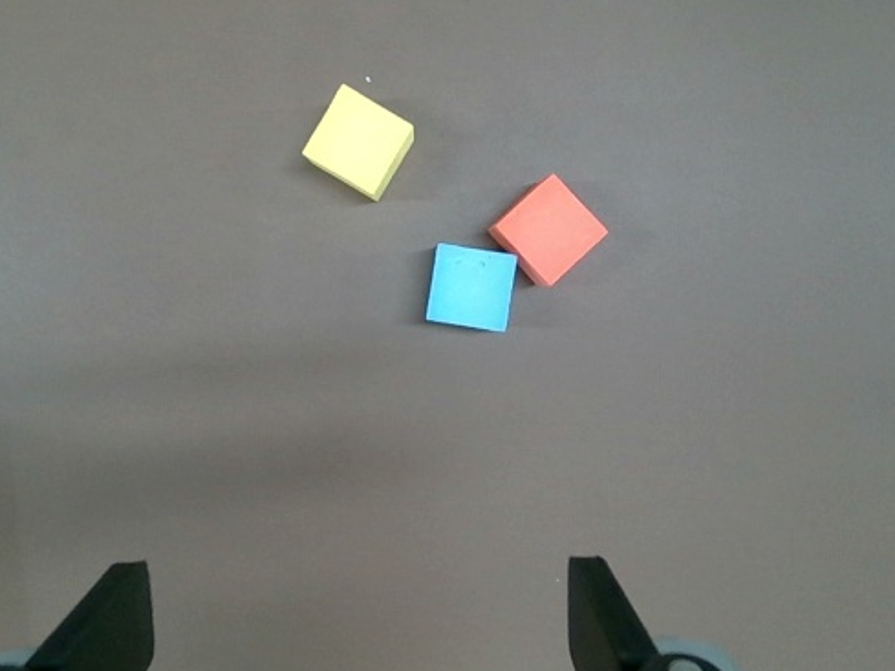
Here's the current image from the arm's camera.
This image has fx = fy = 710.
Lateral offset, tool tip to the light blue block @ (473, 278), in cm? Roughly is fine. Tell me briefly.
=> Maybe 6 centimetres to the right.
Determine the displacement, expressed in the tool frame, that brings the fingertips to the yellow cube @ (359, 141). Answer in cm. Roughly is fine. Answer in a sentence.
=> Using the gripper's own axes, the move from the fingertips to the yellow cube @ (359, 141) is 2 centimetres to the left, 14 centimetres up and 38 centimetres forward.
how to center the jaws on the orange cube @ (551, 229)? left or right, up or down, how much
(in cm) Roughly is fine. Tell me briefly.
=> Just 12 centimetres to the right and 8 centimetres up.
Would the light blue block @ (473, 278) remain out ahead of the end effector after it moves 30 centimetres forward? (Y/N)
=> Y
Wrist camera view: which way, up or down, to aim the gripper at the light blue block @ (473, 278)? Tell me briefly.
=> Direction: up.
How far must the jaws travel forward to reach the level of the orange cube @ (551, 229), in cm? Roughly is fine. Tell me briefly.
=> About 37 centimetres, forward only.
